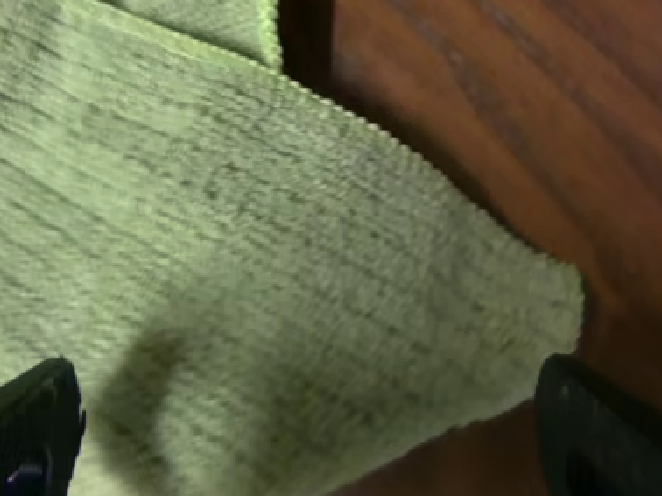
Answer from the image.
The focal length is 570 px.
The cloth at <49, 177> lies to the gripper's left.
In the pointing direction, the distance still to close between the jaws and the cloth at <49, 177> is 66 mm.
